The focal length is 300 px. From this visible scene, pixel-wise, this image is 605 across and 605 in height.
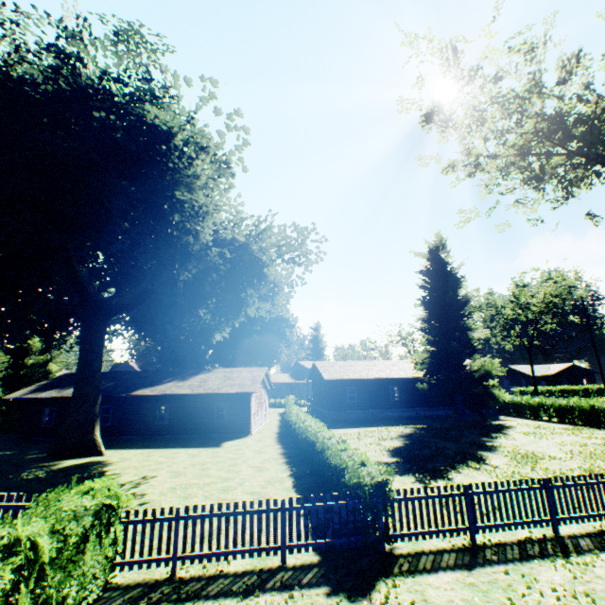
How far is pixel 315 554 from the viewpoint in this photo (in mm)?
7633

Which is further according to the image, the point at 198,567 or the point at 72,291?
the point at 72,291

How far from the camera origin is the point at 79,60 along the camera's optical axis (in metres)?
14.8

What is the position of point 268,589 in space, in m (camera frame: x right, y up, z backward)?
(-0.71, -6.05, -6.38)

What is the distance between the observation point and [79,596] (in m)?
5.41

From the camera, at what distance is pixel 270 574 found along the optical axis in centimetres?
682

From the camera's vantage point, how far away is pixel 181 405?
26016mm

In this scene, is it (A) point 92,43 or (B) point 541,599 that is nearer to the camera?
(B) point 541,599

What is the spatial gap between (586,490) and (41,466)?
81.0 feet

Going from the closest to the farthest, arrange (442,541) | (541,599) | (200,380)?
(541,599)
(442,541)
(200,380)

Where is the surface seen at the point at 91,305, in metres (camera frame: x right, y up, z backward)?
(-14.43, -0.23, -20.66)

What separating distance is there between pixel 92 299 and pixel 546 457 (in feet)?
94.6

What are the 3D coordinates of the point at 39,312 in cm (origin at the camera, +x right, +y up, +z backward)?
(-1938, -73, -2227)

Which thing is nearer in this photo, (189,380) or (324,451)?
(324,451)

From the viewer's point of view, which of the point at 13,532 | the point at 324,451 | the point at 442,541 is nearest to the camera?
the point at 13,532

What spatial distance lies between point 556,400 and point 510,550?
29.1 meters

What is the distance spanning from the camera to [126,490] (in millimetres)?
12758

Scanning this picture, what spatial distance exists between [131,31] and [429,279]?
32642 mm

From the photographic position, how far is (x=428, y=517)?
8.04 m

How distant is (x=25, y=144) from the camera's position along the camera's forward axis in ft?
49.6

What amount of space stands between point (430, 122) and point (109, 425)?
31.8m

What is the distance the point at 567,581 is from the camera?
20.9 feet

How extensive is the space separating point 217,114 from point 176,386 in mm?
22003
